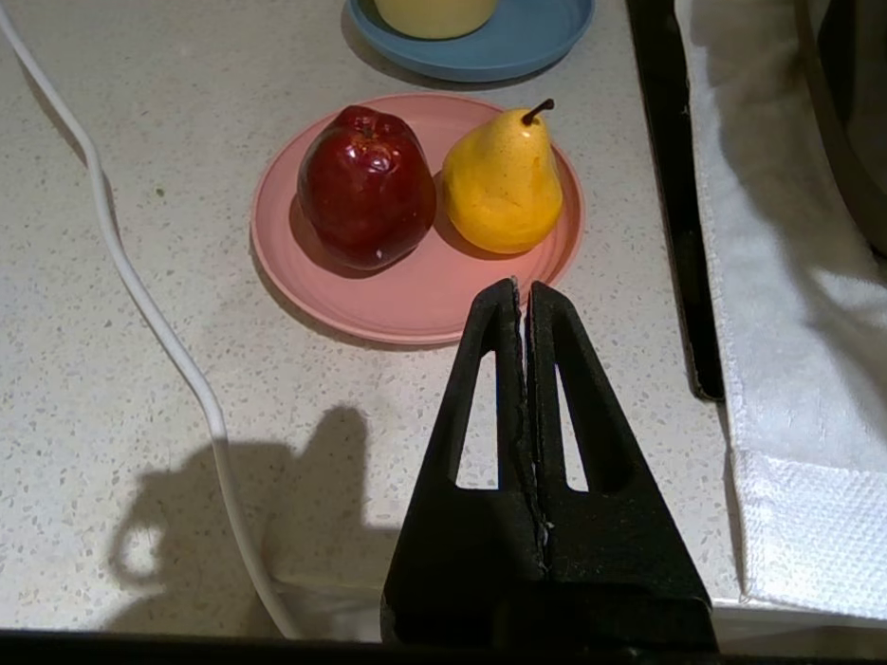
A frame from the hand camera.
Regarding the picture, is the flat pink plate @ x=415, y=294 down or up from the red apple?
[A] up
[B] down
B
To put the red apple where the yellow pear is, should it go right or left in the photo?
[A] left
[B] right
B
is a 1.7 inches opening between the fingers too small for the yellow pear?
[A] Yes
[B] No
A
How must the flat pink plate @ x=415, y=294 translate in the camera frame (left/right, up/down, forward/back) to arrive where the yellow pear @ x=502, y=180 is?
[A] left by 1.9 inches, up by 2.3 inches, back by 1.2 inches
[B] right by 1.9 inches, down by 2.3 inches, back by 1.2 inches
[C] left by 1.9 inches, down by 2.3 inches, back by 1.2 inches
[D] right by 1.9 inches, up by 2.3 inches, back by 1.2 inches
D
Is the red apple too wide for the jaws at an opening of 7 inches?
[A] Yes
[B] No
B
